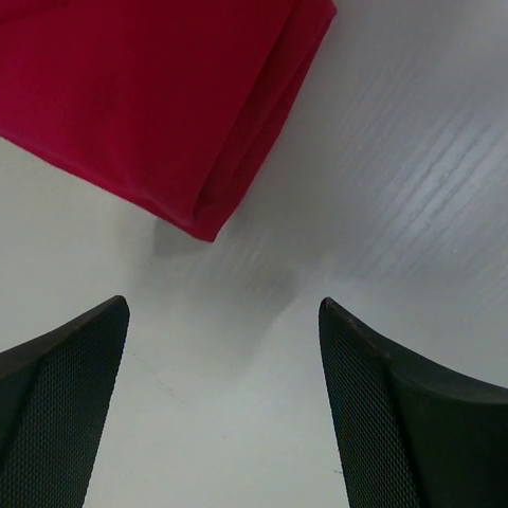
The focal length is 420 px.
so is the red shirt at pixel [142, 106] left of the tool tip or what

yes

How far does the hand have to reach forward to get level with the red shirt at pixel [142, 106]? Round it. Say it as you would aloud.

four centimetres

